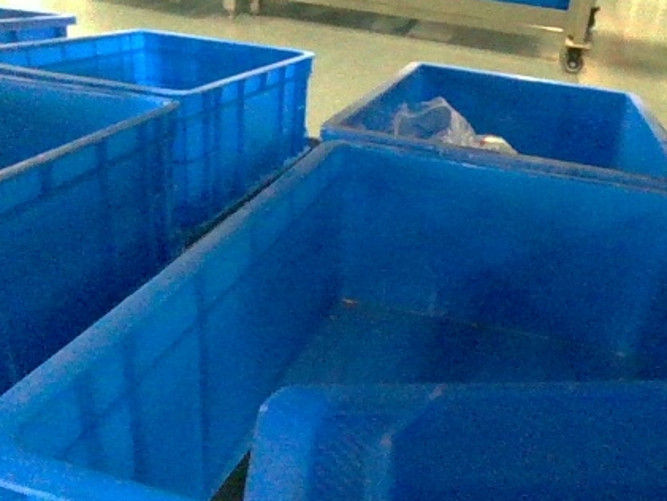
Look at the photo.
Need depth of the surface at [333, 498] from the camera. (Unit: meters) 0.072 meters
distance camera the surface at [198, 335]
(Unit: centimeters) 34.8 centimeters
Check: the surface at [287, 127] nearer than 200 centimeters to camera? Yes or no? Yes
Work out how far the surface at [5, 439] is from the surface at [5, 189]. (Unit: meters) 0.270 meters
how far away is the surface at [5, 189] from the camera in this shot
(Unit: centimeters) 44.6 centimeters
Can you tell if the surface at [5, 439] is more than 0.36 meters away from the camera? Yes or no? No
